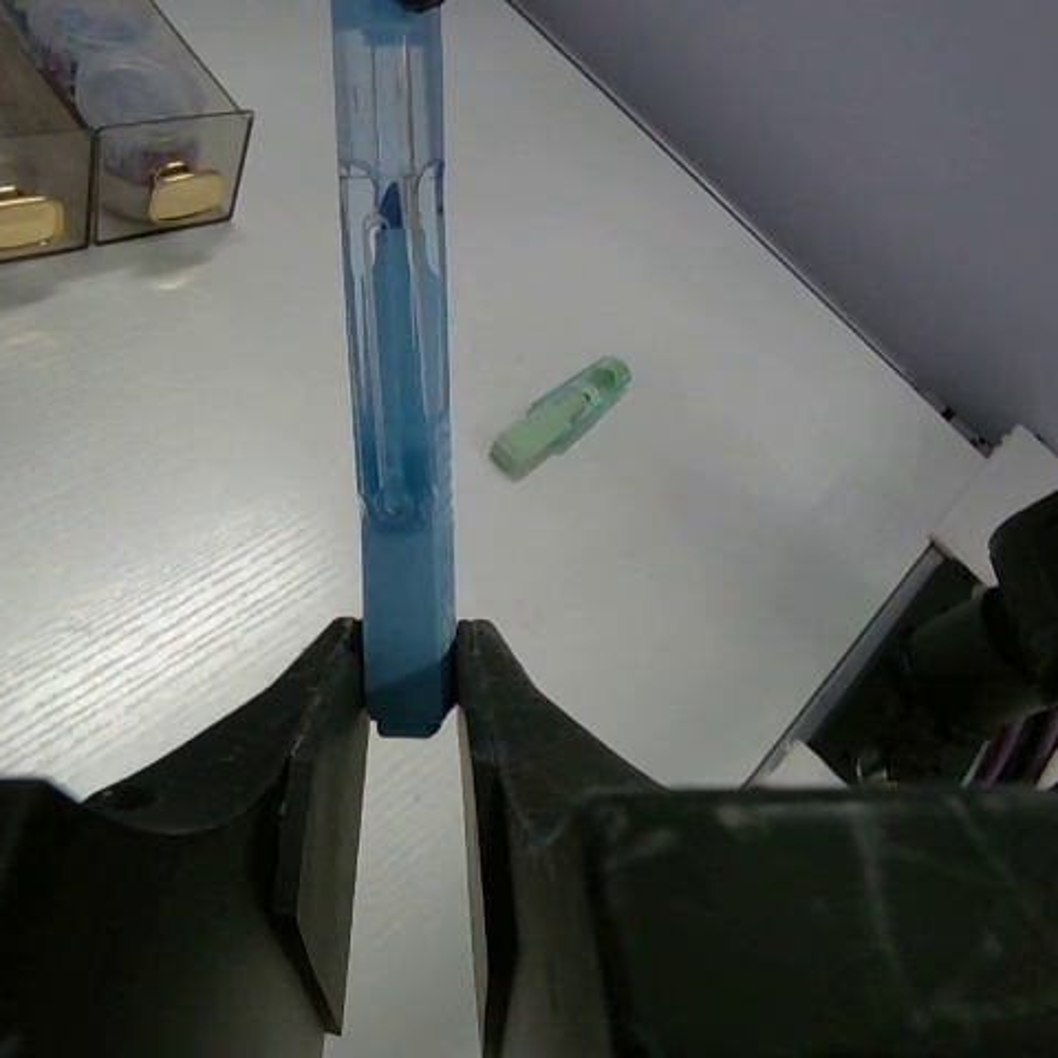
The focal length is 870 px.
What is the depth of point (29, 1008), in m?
0.030
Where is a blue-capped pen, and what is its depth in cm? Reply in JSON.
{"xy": [384, 38], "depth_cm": 10.8}
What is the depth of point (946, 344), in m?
0.649
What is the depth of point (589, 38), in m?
0.731
